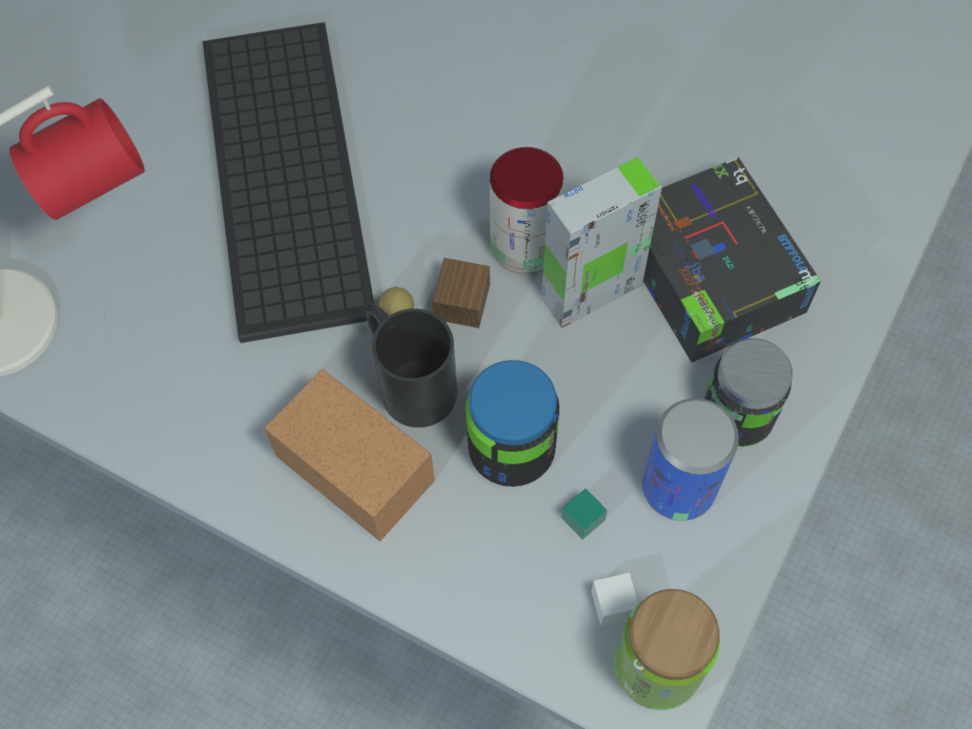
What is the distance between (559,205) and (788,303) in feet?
0.818

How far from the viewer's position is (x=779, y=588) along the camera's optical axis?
1890mm

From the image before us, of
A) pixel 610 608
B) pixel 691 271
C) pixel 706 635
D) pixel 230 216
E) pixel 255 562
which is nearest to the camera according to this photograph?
pixel 706 635

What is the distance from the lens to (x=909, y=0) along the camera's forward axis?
1.375 m

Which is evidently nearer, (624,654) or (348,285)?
(624,654)

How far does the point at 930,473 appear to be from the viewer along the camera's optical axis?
1966mm

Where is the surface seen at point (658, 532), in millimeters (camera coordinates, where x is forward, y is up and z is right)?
(1117, -147, 150)

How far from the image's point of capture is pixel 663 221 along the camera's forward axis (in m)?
1.183

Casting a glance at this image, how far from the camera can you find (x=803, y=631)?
1861 millimetres

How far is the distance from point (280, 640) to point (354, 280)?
0.829 m

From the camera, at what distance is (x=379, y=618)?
3.590ft

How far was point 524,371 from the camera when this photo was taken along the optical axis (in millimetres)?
1067

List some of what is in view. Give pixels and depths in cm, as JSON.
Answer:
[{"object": "can", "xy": [689, 458], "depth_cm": 101.6}, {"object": "mug", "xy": [411, 357], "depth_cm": 118.1}]

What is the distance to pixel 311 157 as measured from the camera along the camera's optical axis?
127.3 centimetres

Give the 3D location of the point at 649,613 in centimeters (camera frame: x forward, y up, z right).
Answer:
(96.4, -18.8, 12.3)

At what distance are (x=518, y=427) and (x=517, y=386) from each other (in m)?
0.037

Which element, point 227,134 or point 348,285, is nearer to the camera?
point 348,285

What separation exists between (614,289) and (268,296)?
12.81 inches
